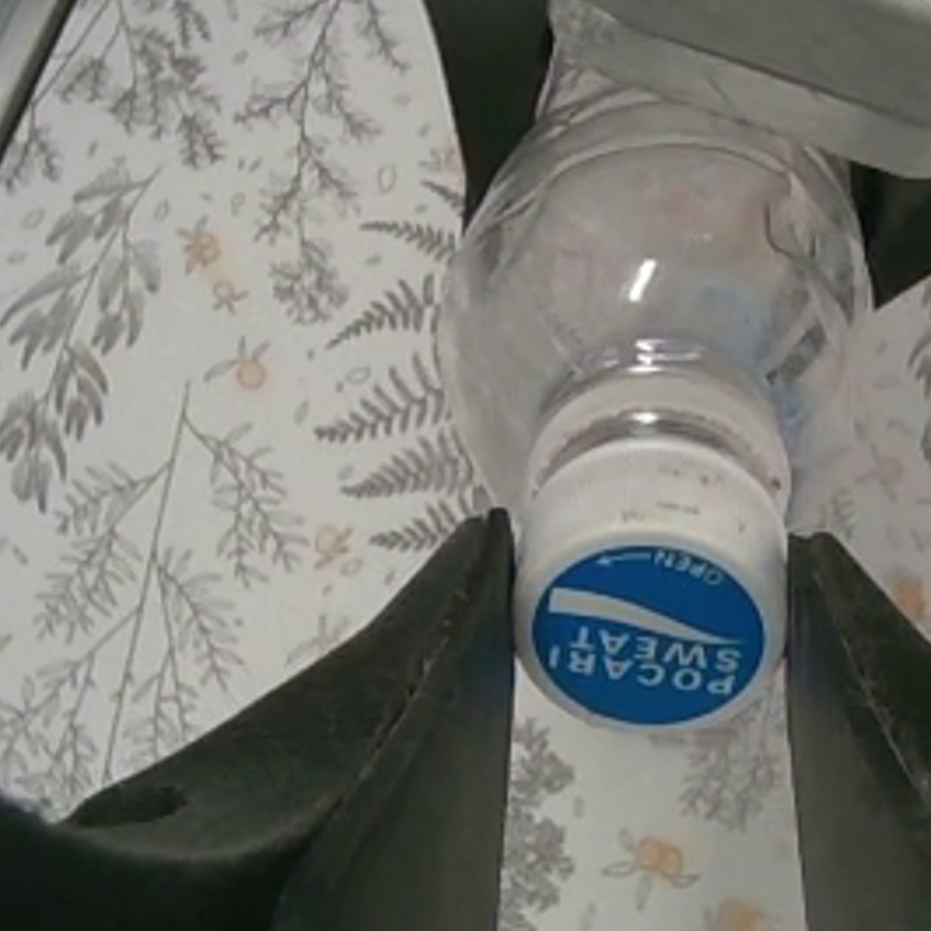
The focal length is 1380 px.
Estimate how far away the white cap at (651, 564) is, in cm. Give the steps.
Real size ≈ 3.3 cm
Opposite edges: (651, 425), (651, 733)
Apparent size = 733 - 425 = 308 px
Distance = focal length * real size / apparent size = 1380 * 3.3 / 308 = 14.8 cm
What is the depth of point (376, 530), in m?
0.430
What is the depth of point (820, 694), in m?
0.119
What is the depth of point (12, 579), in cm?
38.1
